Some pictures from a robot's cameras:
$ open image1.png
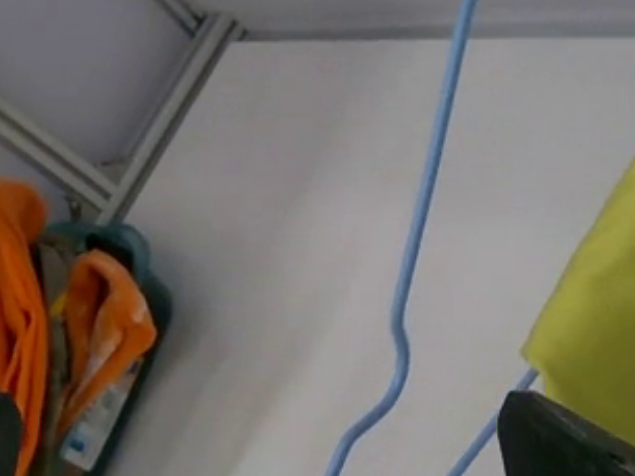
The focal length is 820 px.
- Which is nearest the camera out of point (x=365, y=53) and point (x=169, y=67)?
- point (x=365, y=53)
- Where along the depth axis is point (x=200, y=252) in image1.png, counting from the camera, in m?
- 0.884 metres
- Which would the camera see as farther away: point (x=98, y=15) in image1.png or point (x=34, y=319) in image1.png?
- point (x=98, y=15) in image1.png
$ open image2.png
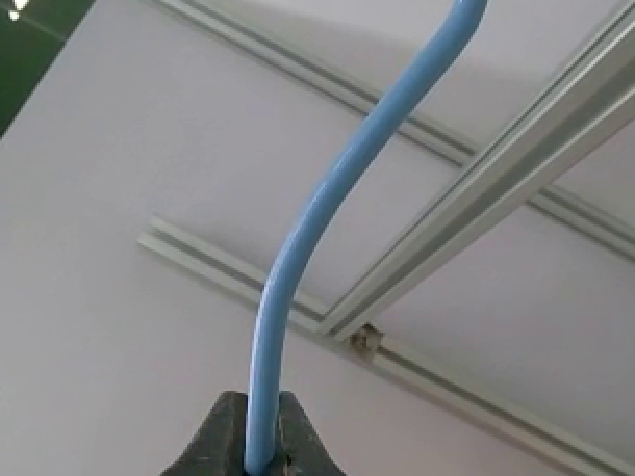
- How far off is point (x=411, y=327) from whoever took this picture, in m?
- 0.950 metres
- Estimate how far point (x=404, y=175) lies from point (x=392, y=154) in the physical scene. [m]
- 0.030 metres
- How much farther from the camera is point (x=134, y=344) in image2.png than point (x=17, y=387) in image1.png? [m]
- 0.242 metres
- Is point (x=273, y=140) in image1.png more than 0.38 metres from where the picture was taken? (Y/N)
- Y
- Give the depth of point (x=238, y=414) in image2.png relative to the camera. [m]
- 0.125 metres
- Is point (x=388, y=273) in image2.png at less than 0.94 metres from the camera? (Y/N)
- Y
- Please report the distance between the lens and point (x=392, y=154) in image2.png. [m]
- 1.003 metres
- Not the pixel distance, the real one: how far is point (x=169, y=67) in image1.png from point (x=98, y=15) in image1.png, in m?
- 0.121 metres
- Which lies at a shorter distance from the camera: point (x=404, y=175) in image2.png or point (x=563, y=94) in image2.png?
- point (x=563, y=94) in image2.png
